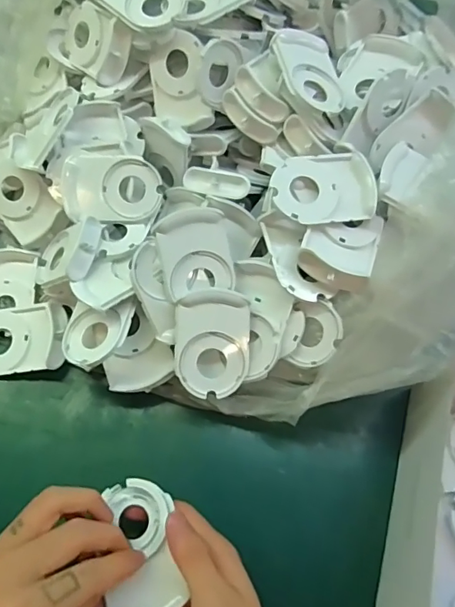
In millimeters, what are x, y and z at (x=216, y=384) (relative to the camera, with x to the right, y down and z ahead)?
(-9, 62, 371)

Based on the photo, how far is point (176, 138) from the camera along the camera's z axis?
15.56 inches

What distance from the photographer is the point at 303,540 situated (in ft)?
1.225

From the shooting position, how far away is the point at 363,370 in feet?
1.129

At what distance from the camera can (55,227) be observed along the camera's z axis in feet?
1.412

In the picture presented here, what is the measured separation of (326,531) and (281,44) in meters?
0.393

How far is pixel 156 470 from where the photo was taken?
1.290 feet

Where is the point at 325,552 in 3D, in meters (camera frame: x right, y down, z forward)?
(0.074, 0.186, 0.368)

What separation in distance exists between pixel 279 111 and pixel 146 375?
0.250 metres

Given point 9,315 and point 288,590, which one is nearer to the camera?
point 288,590

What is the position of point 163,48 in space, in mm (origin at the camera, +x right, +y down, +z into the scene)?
(-57, -225, 392)

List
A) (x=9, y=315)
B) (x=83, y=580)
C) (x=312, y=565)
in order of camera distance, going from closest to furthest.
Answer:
(x=83, y=580) < (x=312, y=565) < (x=9, y=315)

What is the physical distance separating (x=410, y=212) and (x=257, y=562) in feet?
0.948

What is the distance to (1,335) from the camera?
1.382 feet

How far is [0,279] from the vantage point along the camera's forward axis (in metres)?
0.439

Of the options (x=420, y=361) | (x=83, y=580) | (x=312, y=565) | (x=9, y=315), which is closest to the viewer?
(x=83, y=580)

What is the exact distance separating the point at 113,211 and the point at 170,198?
0.180 feet

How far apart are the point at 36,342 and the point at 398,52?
1.332ft

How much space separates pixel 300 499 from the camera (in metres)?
0.384

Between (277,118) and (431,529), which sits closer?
(431,529)

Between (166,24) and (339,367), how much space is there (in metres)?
0.319

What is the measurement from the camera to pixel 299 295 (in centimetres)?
35.7
